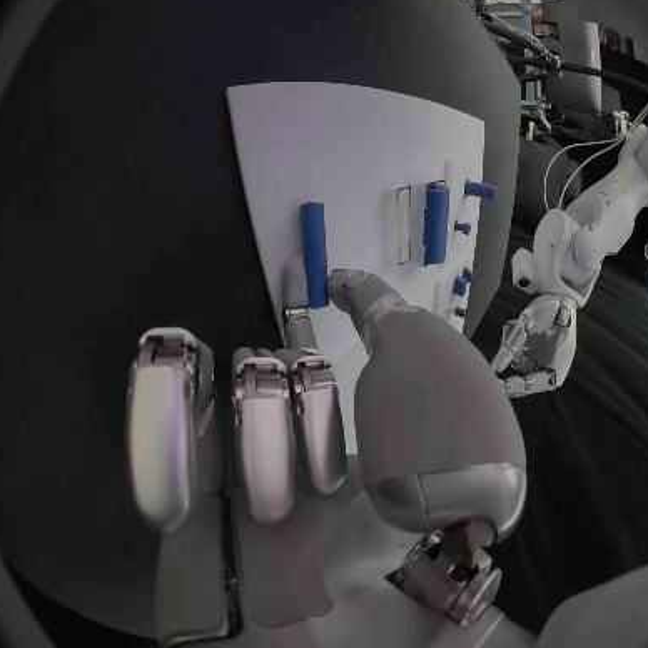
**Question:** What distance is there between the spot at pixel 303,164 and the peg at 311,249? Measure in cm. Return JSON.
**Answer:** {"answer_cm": 4.2}

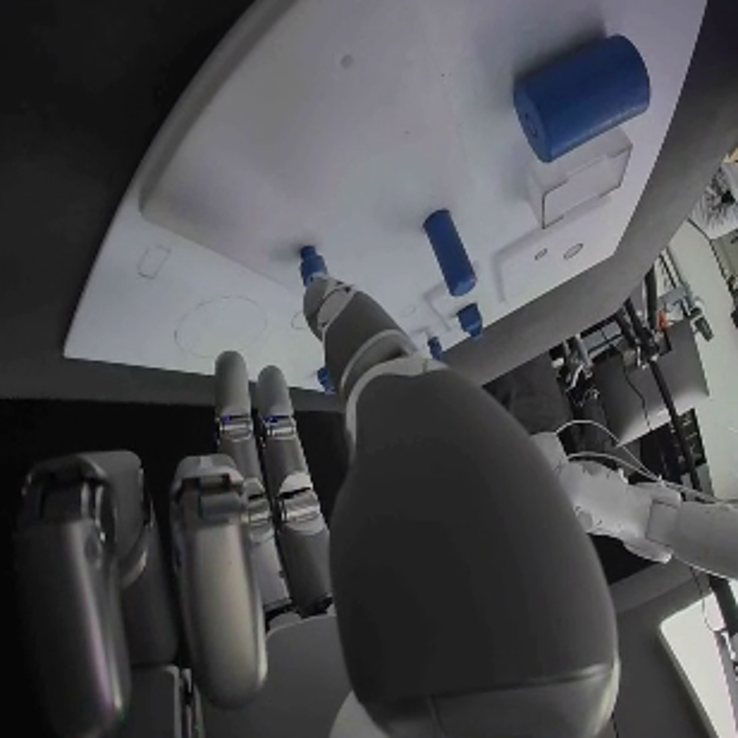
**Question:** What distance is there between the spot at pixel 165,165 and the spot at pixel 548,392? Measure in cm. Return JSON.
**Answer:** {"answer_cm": 154.8}

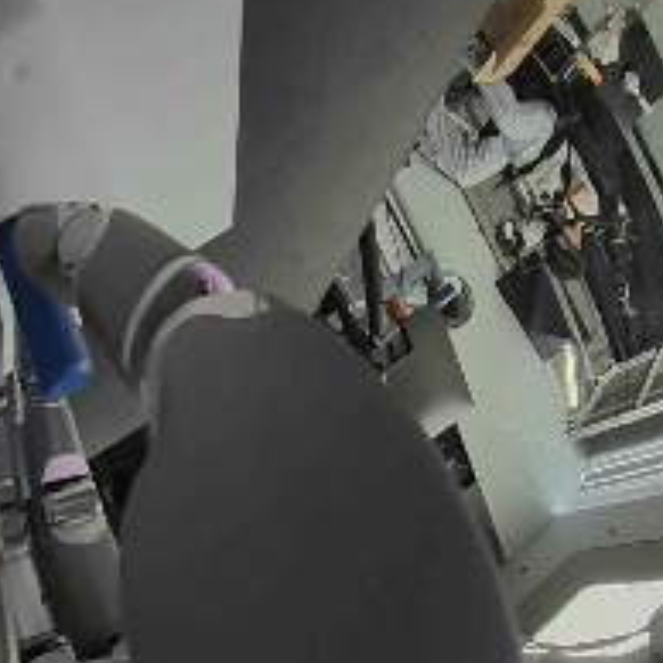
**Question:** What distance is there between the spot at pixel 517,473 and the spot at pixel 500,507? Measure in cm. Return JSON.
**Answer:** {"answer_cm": 23.3}

